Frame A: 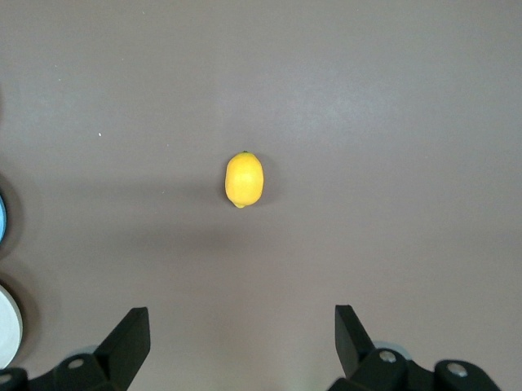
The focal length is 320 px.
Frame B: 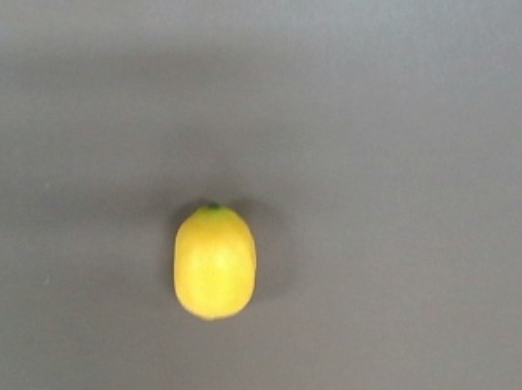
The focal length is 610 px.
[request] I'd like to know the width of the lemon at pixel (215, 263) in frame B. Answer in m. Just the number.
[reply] 0.060
